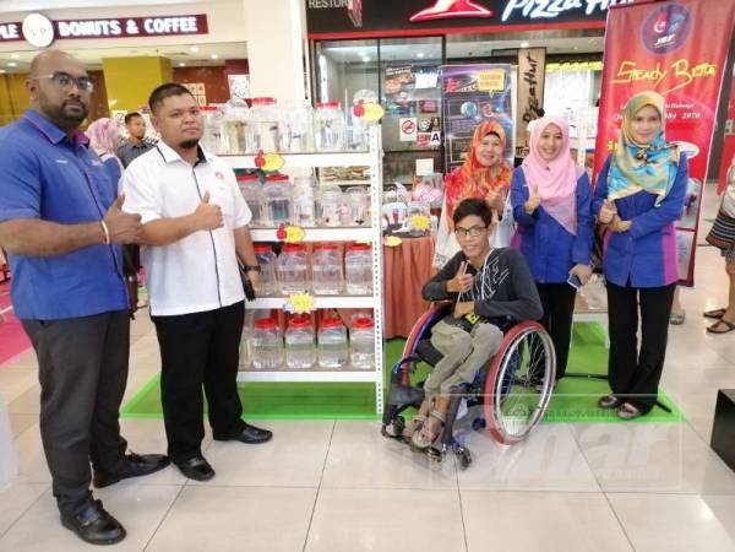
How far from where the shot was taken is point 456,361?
2.27 m

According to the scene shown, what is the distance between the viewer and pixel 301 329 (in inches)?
108

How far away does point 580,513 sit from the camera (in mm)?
2033

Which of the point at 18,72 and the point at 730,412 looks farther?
the point at 18,72

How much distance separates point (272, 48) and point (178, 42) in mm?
2362

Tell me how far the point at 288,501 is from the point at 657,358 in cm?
179

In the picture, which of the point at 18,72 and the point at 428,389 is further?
the point at 18,72

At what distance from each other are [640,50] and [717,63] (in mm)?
407

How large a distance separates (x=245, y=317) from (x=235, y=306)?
46 centimetres

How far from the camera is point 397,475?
2.28m

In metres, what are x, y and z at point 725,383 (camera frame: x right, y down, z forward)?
(2.03, 0.61, 3.07)

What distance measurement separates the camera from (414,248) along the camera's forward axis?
351 centimetres

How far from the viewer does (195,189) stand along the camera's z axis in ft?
7.02

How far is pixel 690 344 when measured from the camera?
362 cm

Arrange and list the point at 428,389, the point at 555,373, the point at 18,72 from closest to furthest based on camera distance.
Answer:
1. the point at 428,389
2. the point at 555,373
3. the point at 18,72

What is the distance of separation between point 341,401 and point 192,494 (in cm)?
96

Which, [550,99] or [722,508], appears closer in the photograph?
[722,508]

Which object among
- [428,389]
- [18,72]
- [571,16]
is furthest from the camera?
[18,72]

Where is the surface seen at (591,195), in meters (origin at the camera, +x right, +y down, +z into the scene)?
(1.09, -0.39, 2.64)

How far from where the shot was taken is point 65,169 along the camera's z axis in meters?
1.77

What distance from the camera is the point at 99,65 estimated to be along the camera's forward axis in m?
9.70

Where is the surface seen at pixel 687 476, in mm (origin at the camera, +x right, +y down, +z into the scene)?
(1310, 819, 2213)

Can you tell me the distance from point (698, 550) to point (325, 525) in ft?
4.24
